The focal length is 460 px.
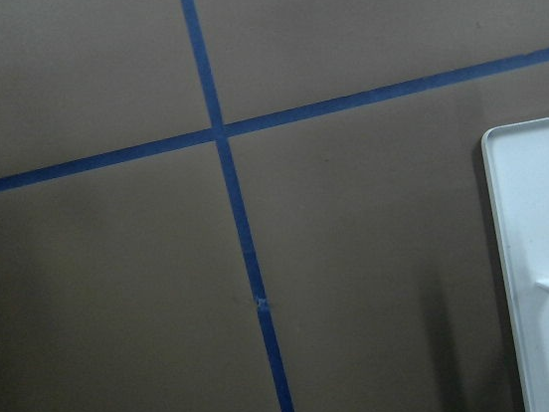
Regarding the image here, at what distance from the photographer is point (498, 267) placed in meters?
0.343

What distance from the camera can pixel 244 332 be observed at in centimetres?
35.3

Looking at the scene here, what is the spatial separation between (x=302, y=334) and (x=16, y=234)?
0.757 ft

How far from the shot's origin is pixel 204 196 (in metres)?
0.349

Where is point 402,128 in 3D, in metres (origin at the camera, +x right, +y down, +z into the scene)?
(0.095, -0.057, 0.340)

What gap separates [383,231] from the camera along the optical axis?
1.133ft

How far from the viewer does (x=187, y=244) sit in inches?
13.83

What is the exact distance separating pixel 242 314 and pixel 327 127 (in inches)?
6.10

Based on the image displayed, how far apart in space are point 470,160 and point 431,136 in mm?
34

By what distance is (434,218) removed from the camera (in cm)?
34.3

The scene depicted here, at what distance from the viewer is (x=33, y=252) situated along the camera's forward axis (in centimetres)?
35.6

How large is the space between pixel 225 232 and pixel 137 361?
0.394 feet

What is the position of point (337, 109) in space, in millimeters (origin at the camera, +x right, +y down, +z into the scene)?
(47, -71, 342)

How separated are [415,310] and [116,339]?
0.227 metres

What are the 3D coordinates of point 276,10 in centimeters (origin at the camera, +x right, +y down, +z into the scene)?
(0.2, -14.5, 33.9)

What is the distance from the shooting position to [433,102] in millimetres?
338

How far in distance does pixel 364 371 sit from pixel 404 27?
259 millimetres

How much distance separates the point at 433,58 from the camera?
0.337m
